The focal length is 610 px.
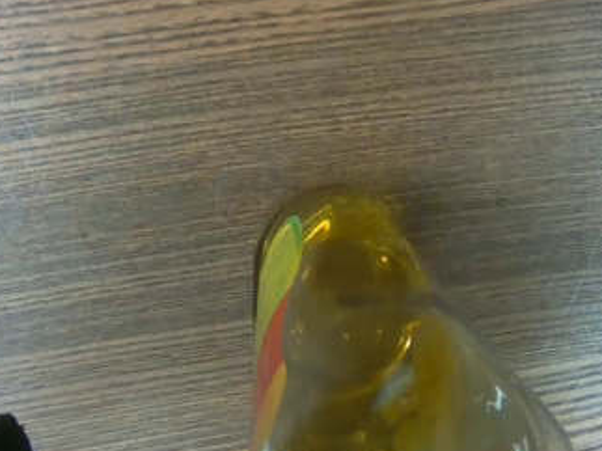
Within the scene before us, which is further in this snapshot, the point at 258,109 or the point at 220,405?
the point at 220,405

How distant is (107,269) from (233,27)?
0.08m

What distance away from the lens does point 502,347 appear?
199 millimetres

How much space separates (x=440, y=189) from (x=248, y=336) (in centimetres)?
7.7

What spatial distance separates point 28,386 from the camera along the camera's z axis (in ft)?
0.65

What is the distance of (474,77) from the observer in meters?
0.18

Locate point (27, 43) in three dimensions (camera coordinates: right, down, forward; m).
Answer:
(-0.075, -0.050, 0.173)

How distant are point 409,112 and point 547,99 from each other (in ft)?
0.14

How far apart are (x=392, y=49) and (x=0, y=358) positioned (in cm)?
15.3

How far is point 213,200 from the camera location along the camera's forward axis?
0.606ft

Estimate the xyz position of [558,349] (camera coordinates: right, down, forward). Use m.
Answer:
(0.088, 0.042, 0.200)

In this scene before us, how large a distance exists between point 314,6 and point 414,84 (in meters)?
0.04

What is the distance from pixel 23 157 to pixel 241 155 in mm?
62

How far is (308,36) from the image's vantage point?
174 millimetres

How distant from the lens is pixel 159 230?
186mm

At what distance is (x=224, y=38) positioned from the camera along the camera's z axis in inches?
6.84

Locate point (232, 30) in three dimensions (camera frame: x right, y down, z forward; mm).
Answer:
(-19, -55, 173)

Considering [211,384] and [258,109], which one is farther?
[211,384]

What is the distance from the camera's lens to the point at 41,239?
0.19 meters

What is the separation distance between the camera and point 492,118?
0.18m

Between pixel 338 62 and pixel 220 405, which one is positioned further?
pixel 220 405
